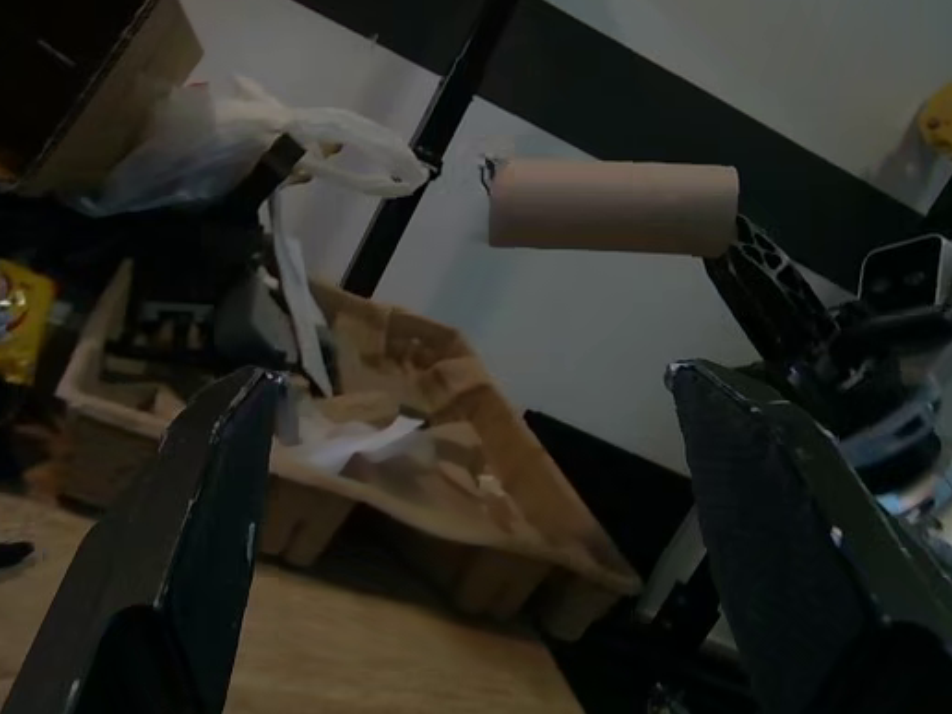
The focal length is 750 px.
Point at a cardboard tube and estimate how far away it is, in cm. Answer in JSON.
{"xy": [550, 203], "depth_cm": 33.6}
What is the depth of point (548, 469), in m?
0.471
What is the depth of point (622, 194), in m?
0.330
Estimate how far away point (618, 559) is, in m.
0.393
